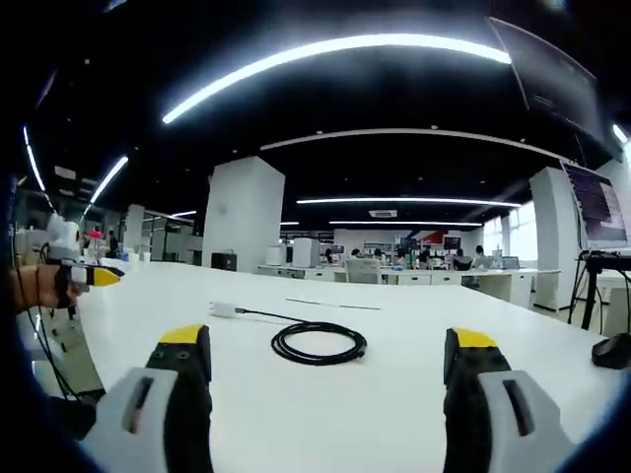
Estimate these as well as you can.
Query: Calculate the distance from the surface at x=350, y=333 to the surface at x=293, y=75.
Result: Straight line: 247.0 cm.
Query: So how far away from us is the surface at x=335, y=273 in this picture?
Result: 262.2 cm, roughly.
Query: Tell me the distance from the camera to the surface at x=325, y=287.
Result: Looks like 101.9 cm.
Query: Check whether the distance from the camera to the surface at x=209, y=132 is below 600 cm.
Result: Yes
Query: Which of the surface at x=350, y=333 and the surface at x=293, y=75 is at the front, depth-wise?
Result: The surface at x=350, y=333 is closer.
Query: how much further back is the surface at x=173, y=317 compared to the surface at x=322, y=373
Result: Around 9.7 cm, I think.
